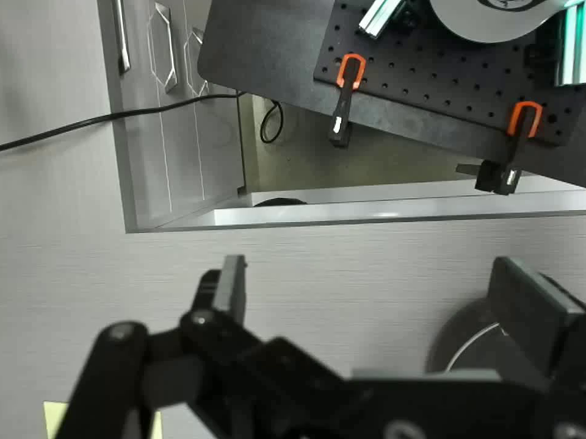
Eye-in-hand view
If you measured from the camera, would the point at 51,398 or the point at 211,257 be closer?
the point at 211,257
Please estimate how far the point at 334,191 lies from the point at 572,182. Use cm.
around 101.6 centimetres
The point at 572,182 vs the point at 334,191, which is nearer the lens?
the point at 572,182
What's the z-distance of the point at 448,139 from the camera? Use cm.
around 56.9 centimetres
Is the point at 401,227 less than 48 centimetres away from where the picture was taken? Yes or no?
no
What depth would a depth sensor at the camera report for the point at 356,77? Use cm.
around 56.4 centimetres
